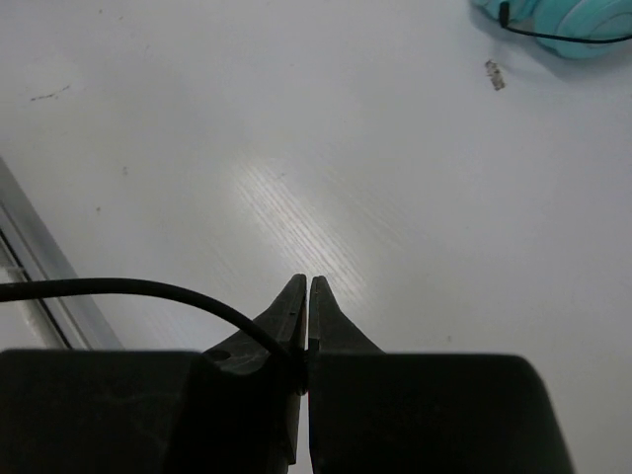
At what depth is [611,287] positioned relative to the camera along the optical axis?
28.1 centimetres

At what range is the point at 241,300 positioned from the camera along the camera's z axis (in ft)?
0.995

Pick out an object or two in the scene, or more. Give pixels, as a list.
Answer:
- cable (118,287)

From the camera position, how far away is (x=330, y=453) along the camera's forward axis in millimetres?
29

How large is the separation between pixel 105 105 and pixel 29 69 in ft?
0.324

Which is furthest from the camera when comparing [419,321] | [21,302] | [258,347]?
[21,302]

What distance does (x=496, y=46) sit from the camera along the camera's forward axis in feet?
1.127

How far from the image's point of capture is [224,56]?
36.6cm

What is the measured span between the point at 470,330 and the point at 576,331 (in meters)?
0.074

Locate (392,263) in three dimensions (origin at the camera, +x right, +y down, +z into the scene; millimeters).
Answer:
(52, 22, 301)

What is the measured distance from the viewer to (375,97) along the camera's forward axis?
34.1cm

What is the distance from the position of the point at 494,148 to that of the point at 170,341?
11.91 inches

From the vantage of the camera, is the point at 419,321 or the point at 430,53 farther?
the point at 430,53

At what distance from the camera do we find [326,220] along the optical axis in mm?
314

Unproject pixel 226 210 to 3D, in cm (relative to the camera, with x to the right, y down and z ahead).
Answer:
(-8.2, -2.0, 32.4)

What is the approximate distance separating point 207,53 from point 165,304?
9.36 inches

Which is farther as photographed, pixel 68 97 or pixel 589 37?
pixel 68 97

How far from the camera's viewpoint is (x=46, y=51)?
0.387 m
